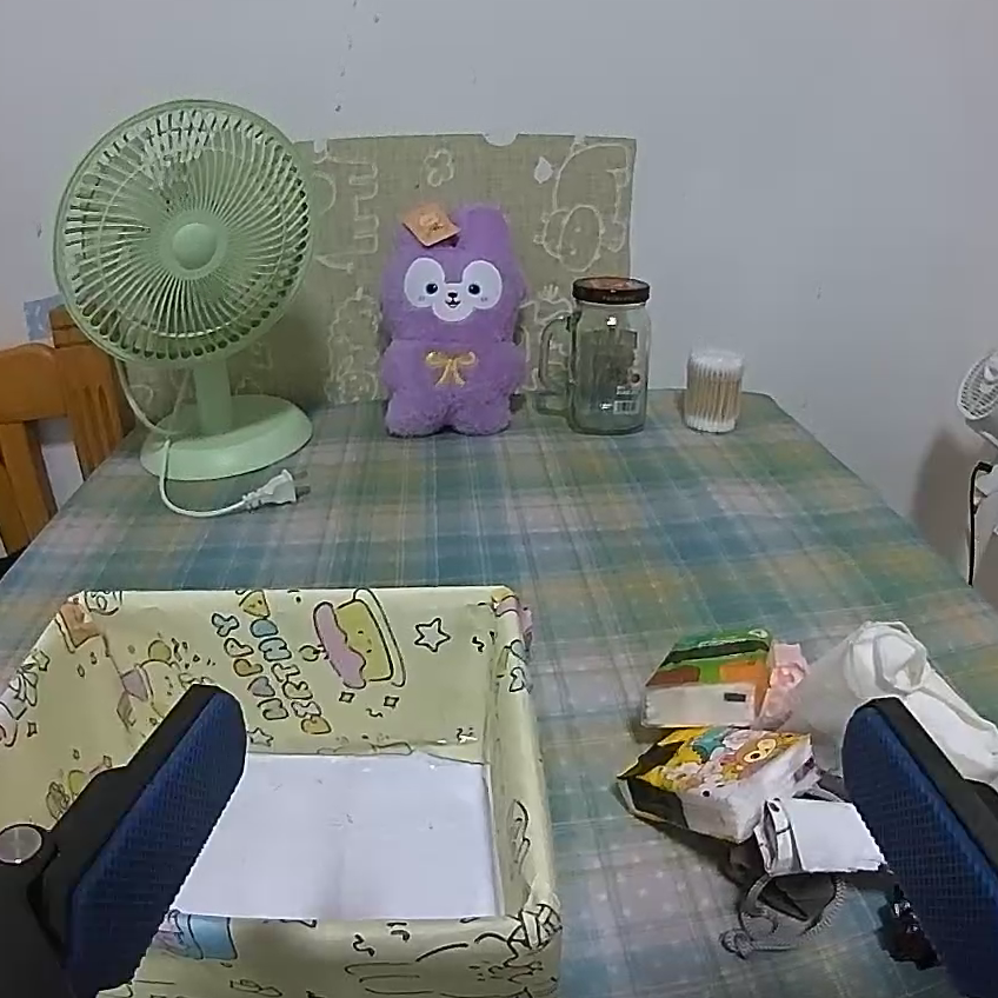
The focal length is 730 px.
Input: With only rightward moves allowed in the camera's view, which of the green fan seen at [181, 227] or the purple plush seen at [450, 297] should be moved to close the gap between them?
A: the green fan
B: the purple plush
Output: A
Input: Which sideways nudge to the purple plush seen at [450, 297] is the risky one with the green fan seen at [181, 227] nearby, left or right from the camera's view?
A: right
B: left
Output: B
